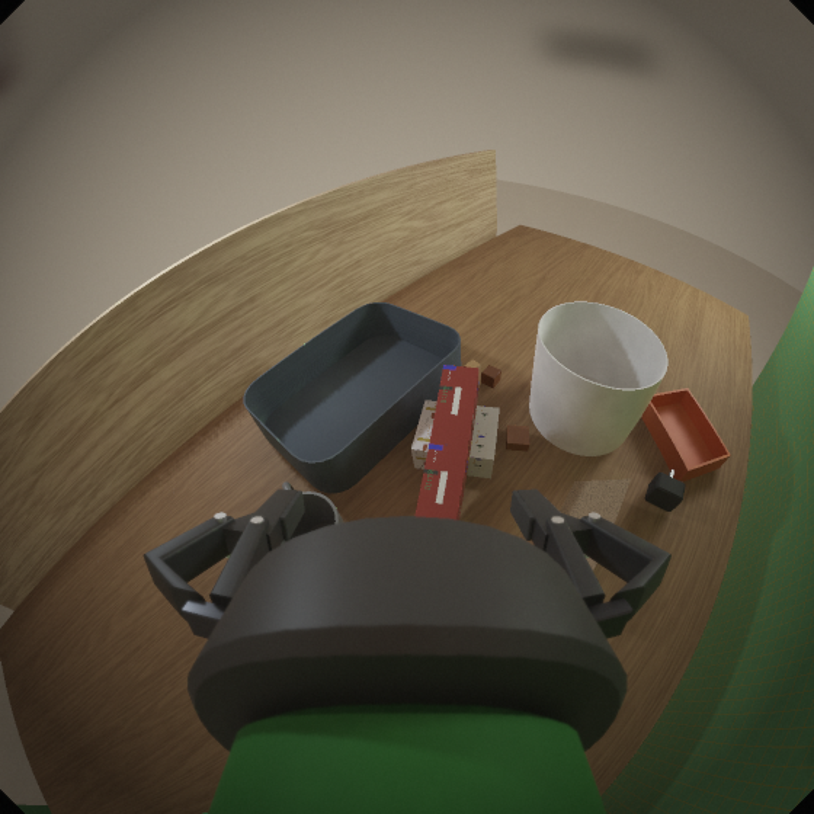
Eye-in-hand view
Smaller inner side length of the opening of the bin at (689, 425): 0.09 metres
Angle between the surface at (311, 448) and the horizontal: 0 degrees
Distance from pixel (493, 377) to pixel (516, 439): 0.12 metres
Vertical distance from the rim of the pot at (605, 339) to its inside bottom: 0.14 metres
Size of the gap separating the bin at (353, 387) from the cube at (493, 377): 0.03 metres
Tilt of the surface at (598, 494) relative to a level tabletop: 44 degrees
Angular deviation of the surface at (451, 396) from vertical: 73 degrees
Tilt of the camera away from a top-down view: 42 degrees
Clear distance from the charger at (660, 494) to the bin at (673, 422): 0.01 metres
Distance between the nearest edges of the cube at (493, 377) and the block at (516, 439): 0.09 metres
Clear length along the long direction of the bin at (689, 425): 0.13 metres
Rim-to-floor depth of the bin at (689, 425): 0.03 metres
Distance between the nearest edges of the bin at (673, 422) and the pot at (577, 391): 0.02 metres
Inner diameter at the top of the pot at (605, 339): 0.17 metres
